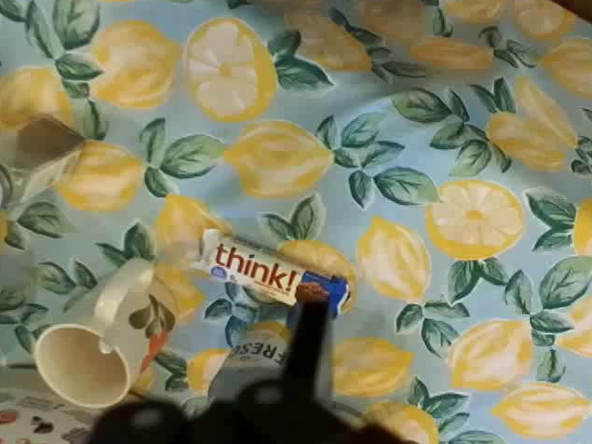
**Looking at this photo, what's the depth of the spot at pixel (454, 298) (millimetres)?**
Close to 578 millimetres.

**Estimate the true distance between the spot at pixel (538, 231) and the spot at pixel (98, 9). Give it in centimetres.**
38.7 centimetres

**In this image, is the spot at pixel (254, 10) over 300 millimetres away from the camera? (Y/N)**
Y

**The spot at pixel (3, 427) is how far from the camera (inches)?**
Depth: 25.2 inches.

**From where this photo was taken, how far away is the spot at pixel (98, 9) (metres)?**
About 0.561 metres from the camera.

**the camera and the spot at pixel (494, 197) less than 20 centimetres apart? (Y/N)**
N

